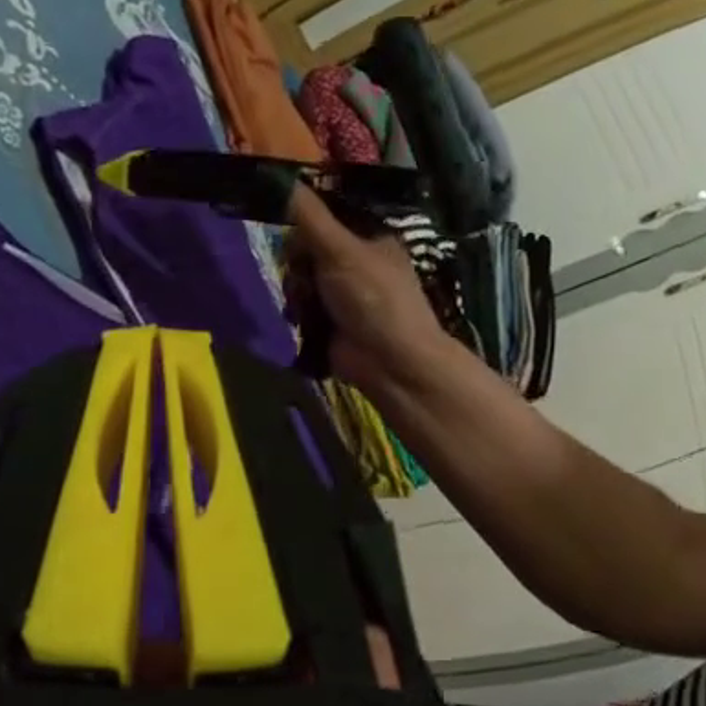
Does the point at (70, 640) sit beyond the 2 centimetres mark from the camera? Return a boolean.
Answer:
True
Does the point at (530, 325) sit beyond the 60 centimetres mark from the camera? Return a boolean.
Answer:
True
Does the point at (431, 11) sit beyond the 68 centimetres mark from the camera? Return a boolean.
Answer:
True
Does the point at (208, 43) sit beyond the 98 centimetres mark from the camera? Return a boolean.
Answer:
False
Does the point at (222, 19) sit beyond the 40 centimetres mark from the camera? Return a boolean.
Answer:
True
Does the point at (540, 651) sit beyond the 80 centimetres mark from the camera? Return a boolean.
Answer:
True
